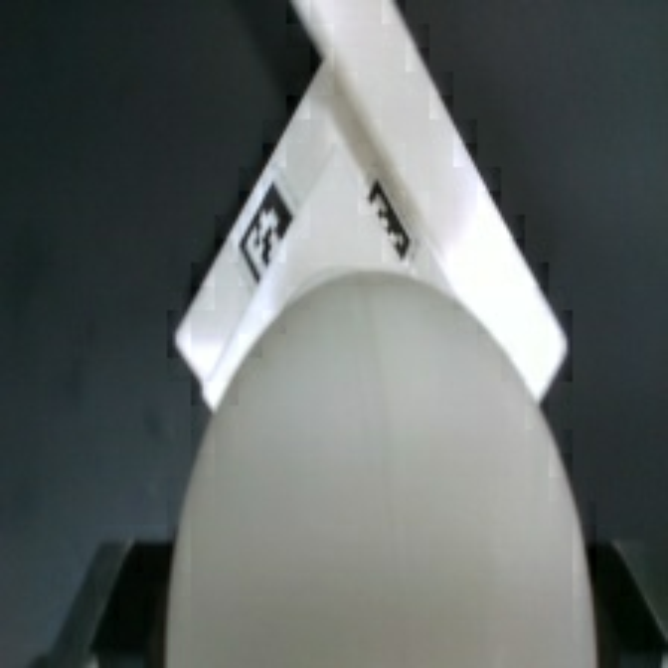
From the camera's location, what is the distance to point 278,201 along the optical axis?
180 millimetres

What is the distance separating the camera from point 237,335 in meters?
0.136

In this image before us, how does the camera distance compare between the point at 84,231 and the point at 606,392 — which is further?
the point at 606,392

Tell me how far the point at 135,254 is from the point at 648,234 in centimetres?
22.2

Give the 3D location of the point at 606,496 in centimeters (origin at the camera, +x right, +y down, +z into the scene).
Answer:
(12.5, 4.4, 22.0)

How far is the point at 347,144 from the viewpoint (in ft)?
0.592

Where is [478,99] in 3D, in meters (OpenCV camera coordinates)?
(0.059, -0.054, 0.199)

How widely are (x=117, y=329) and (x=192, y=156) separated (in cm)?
5.1

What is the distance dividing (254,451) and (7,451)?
18.3cm

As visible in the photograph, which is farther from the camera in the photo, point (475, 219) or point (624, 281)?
point (624, 281)

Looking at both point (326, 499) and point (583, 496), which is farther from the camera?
point (583, 496)

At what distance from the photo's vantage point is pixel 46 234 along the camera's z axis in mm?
191

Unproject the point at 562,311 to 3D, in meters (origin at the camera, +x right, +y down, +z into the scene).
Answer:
(0.099, -0.004, 0.210)

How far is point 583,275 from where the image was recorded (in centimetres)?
21.0

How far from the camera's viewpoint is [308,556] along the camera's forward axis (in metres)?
0.064

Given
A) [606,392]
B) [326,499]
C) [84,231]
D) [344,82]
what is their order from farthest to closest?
1. [606,392]
2. [84,231]
3. [344,82]
4. [326,499]

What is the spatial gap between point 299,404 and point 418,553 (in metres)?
0.020

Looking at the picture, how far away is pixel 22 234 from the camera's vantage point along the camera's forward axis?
7.47 inches

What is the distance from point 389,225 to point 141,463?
0.119 meters

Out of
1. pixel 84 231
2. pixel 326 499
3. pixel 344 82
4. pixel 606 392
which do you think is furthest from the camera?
pixel 606 392

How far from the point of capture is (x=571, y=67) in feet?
0.660

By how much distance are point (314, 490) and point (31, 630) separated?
0.200m

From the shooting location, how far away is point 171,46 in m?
0.188
